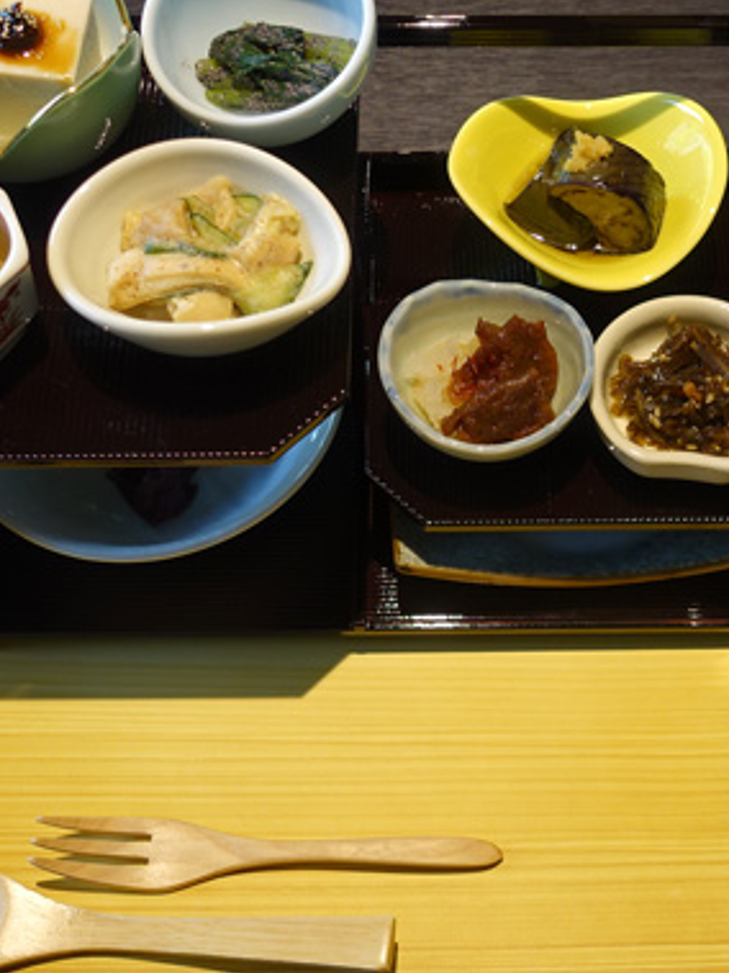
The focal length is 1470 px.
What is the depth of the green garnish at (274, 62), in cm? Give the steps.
Edge pixels: (196, 62), (333, 80)
Actual size ~ 4.2 cm
Size in pixels = sqrt((333 - 196)**2 + (80 - 62)**2) = 138 px
Depth = focal length * actual size / size in pixels = 1470 * 4.2 / 138 = 44.7 cm
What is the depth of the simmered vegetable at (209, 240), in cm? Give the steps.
Edge pixels: (110, 267), (311, 267)
Actual size ~ 5.5 cm
Size in pixels = 311 - 110 = 201 px
Depth = focal length * actual size / size in pixels = 1470 * 5.5 / 201 = 40.2 cm
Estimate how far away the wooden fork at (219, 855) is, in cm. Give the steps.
Edge pixels: (36, 855), (502, 852)
Actual size ~ 13.3 cm
Size in pixels = sqrt((502 - 36)**2 + (855 - 852)**2) = 466 px
Depth = focal length * actual size / size in pixels = 1470 * 13.3 / 466 = 42.0 cm
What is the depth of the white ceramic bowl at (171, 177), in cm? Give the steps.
Edge pixels: (47, 246), (351, 246)
Actual size ~ 8.4 cm
Size in pixels = 351 - 47 = 304 px
Depth = focal length * actual size / size in pixels = 1470 * 8.4 / 304 = 40.6 cm
